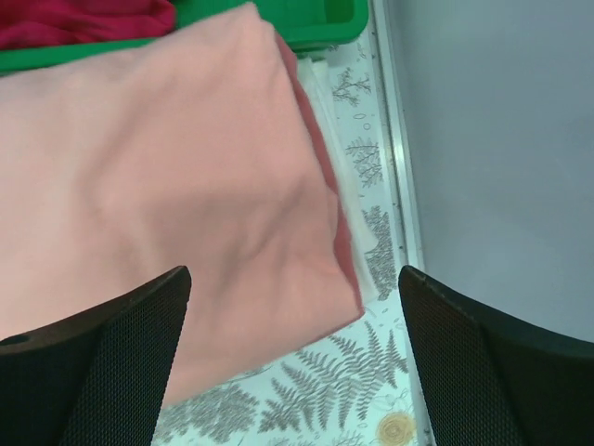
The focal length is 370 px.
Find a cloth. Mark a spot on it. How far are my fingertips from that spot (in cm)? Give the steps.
Where the fingertips would meet: pixel (293, 274), depth ≈ 14.9 cm
Cloth: pixel (161, 155), depth ≈ 22.8 cm
Forward = object depth − fingertip depth = 22.8 − 14.9 = 7.9 cm
Right of the fingertips ≈ -8.3 cm
Down from the fingertips ≈ -6.4 cm
Total distance = √(forward² + right² + down²) = √(7.9² + (-8.3)² + (-6.4)²) = 13.1 cm
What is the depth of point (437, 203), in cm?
33.9
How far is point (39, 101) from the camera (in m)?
0.213
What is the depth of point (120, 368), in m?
0.090
